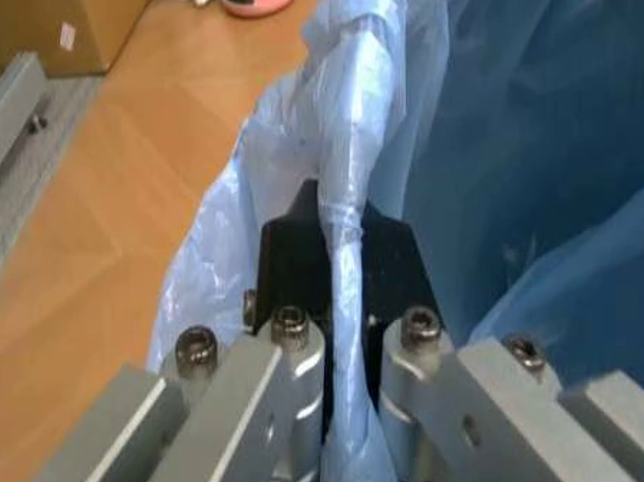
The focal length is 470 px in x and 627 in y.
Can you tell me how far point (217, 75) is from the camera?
959 mm

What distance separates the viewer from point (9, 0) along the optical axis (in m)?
0.885

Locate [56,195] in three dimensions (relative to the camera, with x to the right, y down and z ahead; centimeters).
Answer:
(-46.2, -5.9, 76.7)

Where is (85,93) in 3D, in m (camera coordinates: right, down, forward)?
(-0.511, -0.238, 0.949)

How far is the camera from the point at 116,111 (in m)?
0.905

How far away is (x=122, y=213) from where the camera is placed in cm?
73.9

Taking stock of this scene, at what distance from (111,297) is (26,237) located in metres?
0.203

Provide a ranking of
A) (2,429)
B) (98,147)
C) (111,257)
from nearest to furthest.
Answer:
(2,429)
(111,257)
(98,147)

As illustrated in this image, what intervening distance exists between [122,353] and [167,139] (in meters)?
0.358

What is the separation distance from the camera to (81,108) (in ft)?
3.008

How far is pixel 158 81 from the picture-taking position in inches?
37.89

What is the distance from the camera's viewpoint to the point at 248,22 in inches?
42.72

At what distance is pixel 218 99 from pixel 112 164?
0.227 meters

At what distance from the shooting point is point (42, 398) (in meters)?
0.558

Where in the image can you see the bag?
(552,119)

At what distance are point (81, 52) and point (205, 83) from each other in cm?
28.4

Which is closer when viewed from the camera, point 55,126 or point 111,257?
point 111,257

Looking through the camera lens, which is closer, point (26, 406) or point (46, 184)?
point (26, 406)
